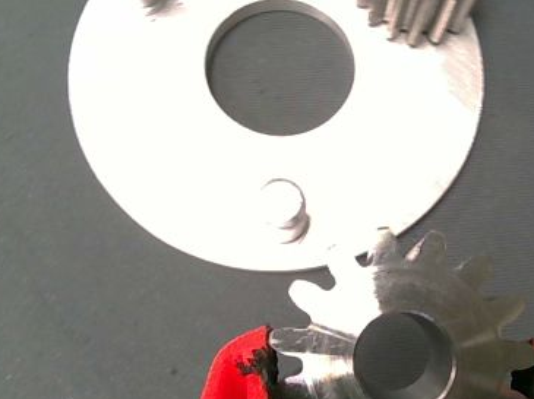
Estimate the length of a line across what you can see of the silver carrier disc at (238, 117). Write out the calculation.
Physical size ≈ 10.0 cm
Edge pixels: (133, 216), (356, 8)
Size in pixels = √((356 − 133)² + (216 − 8)²) = 305 px
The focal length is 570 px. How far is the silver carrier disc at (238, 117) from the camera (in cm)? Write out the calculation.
Depth = focal length × physical size / size in pixels = 570 × 10.0 / 305 = 18.7 cm
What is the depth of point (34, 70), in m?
0.187
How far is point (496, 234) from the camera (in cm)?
18.6
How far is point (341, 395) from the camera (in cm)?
8.1
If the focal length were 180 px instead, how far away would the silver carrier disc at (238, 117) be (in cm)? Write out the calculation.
Depth = focal length × physical size / size in pixels = 180 × 10.0 / 305 = 5.9 cm
